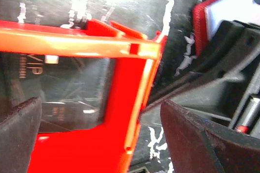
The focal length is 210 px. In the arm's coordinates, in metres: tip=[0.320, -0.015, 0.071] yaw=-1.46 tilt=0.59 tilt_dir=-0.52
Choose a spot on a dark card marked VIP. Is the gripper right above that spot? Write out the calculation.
Dark card marked VIP: pixel (42, 85)
Spot straight below the gripper: (78, 73)
Gap right in the picture: about -0.034 m
Gap up in the picture: about -0.006 m
Picture right, in the arm's axes = (cos(yaw), sin(yaw)) = (cos(-1.46), sin(-1.46)) = (0.111, -0.994)
Picture up, in the arm's axes = (-sin(yaw), cos(yaw)) = (0.994, 0.111)
Move = gap right * picture right + gap up * picture up = -0.034 * (0.111, -0.994) + (-0.006) * (0.994, 0.111) = (-0.010, 0.033) m
Goal = tip + move = (0.320, -0.015) + (-0.010, 0.033) = (0.310, 0.018) m
Length of the move = sqrt((-0.010)^2 + 0.033^2) = 0.034 m
Lined up (within 0.02 m)? 0.034 >= 0.02, so no
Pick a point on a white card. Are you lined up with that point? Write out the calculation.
White card: pixel (228, 2)
Spot straight below the gripper: (78, 73)
Gap right in the picture: about 0.159 m
Gap up in the picture: about 0.062 m
Picture right, in the arm's axes = (cos(yaw), sin(yaw)) = (cos(-1.46), sin(-1.46)) = (0.111, -0.994)
Picture up, in the arm's axes = (-sin(yaw), cos(yaw)) = (0.994, 0.111)
Move = gap right * picture right + gap up * picture up = 0.159 * (0.111, -0.994) + 0.062 * (0.994, 0.111) = (0.079, -0.151) m
Goal = tip + move = (0.320, -0.015) + (0.079, -0.151) = (0.399, -0.166) m
Length of the move = sqrt(0.079^2 + (-0.151)^2) = 0.170 m
Lined up (within 0.02 m)? 0.170 >= 0.02, so no
